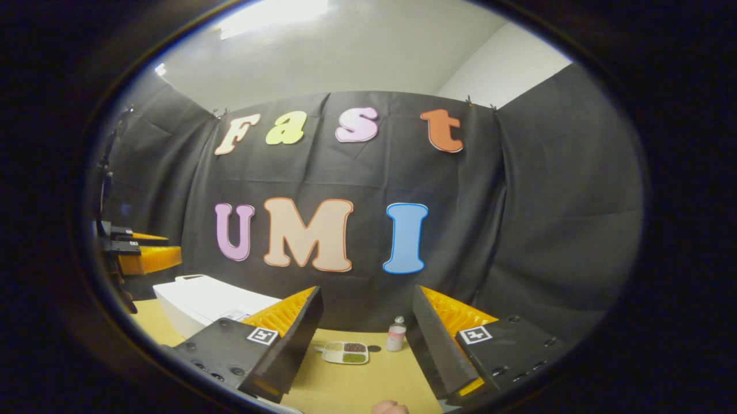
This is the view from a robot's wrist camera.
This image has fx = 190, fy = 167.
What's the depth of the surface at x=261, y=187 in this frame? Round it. I'd say 28 inches.
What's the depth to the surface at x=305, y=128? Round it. 30 inches or so.
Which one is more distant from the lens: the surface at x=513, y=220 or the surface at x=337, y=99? The surface at x=337, y=99, it's more distant.
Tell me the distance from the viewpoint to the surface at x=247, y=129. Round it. Maybe 30 inches.
